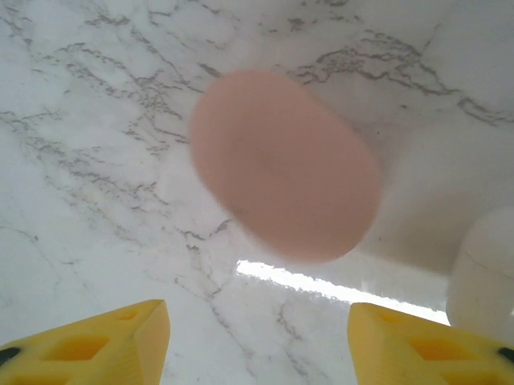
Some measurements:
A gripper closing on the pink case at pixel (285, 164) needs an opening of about 7.6cm.
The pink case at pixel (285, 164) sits 11.1cm from the camera.
